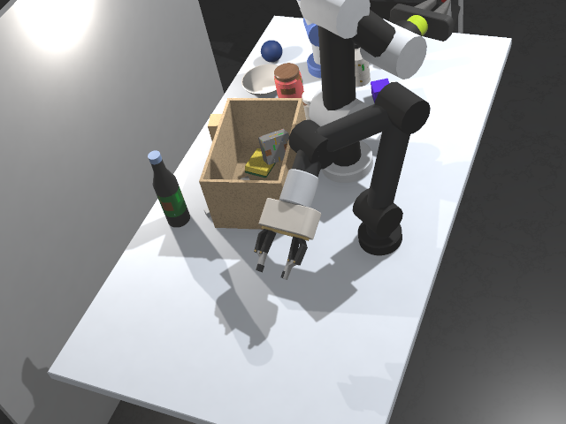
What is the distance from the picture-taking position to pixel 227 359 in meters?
1.709

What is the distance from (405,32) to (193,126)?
1.184m

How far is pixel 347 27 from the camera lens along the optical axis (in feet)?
5.530

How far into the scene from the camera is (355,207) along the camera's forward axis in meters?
1.790

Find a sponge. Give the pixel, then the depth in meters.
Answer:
[258, 165], 2.028 meters

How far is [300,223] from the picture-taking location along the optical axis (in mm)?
1658

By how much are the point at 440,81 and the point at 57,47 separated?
3.439ft

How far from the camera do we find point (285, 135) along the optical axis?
200.1cm

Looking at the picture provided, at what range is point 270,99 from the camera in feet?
6.594

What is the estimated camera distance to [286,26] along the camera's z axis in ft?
8.230

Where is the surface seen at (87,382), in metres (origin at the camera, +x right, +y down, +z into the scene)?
(-0.432, 0.377, 1.729)

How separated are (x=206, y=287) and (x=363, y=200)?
425 millimetres

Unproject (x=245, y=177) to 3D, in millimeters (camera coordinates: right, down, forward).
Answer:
(-98, -89, 2040)

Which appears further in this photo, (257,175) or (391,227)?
(257,175)

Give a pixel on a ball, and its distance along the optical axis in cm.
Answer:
(271, 50), 234.2 cm

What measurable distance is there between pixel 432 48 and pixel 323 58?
2.146 ft

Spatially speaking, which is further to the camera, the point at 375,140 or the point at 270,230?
the point at 375,140

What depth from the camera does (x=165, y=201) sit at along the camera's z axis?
1.924 m

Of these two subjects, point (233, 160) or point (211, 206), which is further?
point (233, 160)
